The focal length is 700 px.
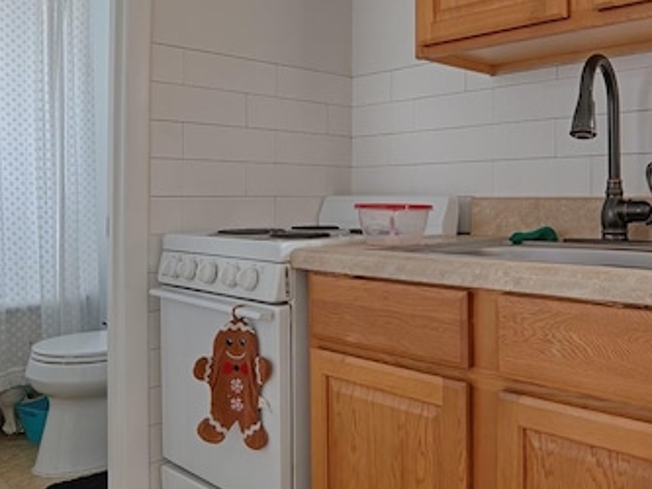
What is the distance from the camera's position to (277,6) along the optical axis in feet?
7.12

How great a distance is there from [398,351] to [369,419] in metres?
0.16

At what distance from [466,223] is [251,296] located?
72cm

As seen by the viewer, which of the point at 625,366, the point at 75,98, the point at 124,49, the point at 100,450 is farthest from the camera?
the point at 75,98

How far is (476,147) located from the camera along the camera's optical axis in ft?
6.44

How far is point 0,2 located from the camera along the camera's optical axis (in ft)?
10.8

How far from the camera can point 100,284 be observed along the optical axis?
3.61 metres

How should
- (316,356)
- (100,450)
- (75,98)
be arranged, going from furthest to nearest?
(75,98)
(100,450)
(316,356)

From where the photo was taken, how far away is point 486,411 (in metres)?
1.15

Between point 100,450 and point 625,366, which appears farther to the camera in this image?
point 100,450

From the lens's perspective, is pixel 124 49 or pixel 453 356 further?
pixel 124 49

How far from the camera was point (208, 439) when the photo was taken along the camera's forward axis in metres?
1.70

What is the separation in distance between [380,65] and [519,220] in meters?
0.76

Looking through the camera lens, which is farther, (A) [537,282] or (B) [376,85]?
(B) [376,85]

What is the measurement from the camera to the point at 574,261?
1443 millimetres

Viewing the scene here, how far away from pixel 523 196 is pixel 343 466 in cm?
85

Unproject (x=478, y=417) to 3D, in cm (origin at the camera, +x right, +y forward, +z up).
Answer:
(26, 117, -29)

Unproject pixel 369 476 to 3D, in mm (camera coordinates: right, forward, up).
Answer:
(88, 1371, -449)

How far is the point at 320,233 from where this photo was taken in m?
1.82

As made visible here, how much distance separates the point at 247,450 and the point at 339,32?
4.54ft

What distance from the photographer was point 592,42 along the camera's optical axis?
5.22 feet

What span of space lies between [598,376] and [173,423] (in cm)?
123

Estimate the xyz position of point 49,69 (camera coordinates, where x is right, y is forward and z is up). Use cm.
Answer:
(-123, 338, 80)
